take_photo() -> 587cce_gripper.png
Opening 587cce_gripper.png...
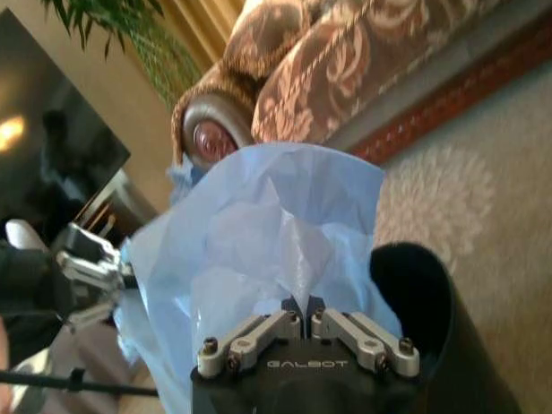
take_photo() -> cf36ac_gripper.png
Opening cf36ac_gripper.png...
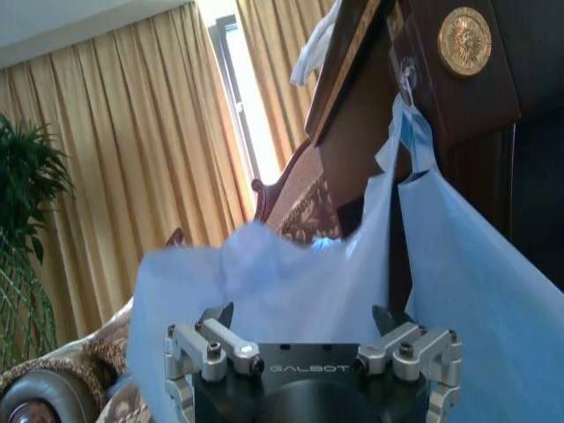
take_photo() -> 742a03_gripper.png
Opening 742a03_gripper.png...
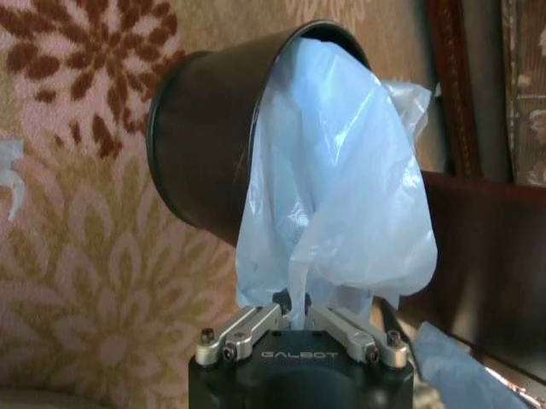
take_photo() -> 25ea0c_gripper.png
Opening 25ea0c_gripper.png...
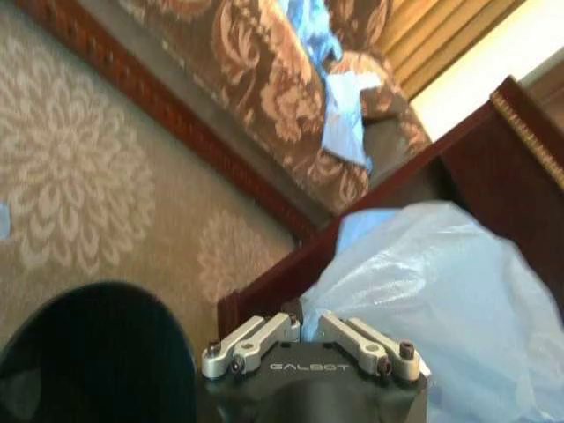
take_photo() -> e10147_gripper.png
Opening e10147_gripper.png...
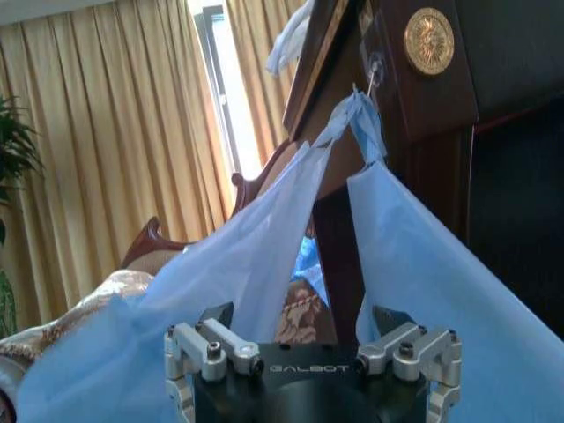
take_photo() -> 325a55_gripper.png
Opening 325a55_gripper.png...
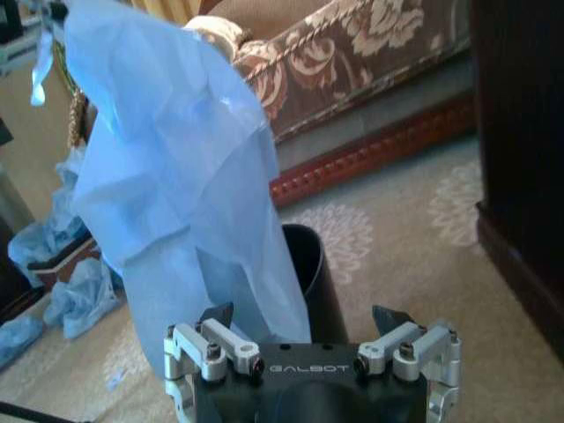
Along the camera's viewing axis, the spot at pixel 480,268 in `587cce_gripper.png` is 60.9 cm out.
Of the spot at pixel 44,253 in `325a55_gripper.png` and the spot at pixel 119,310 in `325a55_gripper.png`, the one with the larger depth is the spot at pixel 44,253 in `325a55_gripper.png`.
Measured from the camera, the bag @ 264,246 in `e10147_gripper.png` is 25.1 cm away.
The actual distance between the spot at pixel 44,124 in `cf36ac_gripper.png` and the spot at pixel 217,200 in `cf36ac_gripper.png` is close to 150.0 cm.
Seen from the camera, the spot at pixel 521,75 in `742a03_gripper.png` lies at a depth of 66.4 cm.
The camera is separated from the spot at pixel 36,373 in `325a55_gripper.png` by 103.7 cm.
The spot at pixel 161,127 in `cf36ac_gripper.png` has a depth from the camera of 243.8 cm.
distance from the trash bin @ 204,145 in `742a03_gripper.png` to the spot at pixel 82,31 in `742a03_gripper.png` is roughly 20.0 cm
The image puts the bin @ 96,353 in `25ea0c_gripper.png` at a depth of 41.9 cm.
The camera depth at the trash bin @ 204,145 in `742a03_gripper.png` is 29.3 cm.
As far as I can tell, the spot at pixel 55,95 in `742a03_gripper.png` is 32.9 cm from the camera.
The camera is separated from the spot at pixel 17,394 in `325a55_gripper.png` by 98.5 cm.
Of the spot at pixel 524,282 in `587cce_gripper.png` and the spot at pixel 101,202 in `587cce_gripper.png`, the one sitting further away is the spot at pixel 101,202 in `587cce_gripper.png`.
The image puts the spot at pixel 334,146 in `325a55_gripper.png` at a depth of 94.1 cm.
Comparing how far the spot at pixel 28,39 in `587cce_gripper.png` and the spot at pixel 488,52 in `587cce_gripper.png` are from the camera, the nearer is the spot at pixel 488,52 in `587cce_gripper.png`.
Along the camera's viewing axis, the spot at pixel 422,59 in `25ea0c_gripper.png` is 292.7 cm out.
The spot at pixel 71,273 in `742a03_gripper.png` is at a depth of 36.8 cm.
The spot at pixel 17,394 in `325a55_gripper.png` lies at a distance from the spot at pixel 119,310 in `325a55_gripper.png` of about 34.9 cm.
